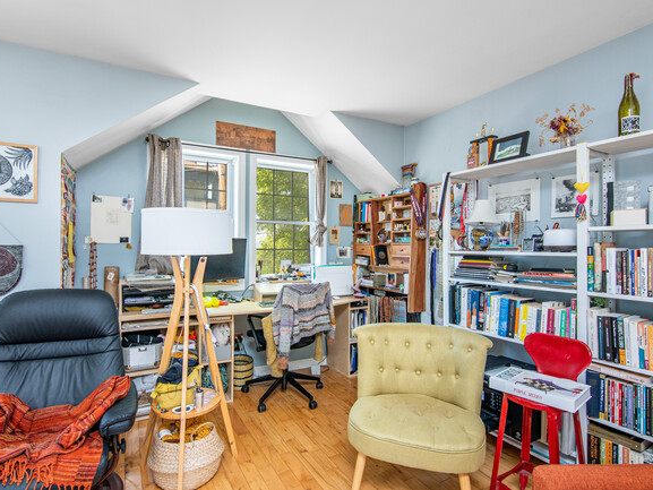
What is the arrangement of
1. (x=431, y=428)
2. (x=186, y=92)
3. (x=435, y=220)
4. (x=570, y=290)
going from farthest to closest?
(x=435, y=220), (x=186, y=92), (x=570, y=290), (x=431, y=428)

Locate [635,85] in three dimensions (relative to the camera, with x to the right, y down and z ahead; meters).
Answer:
(1.91, -0.99, 2.28)

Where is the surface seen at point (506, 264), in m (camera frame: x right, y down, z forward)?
(1.32, 0.14, 2.67)

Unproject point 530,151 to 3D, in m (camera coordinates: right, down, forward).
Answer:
(1.57, -0.73, 2.83)

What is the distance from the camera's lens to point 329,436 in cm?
255

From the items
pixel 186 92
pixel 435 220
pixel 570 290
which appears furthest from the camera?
pixel 435 220

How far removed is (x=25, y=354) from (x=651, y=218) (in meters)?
3.42

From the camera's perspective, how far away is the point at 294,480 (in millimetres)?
2052

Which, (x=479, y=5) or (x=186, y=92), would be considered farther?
(x=186, y=92)

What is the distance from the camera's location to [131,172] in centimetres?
319

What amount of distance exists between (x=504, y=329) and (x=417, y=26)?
2.06 m

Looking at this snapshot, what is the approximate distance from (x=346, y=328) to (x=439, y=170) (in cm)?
184

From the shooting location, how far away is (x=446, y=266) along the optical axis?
9.54 feet

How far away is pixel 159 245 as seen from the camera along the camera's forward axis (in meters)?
1.94

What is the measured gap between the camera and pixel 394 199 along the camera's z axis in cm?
391

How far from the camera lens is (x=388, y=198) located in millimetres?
3929

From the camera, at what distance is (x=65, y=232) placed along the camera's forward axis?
250 centimetres

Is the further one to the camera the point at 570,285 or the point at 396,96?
the point at 396,96

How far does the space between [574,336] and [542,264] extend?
69cm

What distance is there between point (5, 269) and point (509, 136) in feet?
11.7

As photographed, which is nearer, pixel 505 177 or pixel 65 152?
pixel 65 152

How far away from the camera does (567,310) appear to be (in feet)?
7.32

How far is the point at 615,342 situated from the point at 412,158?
2.48 m
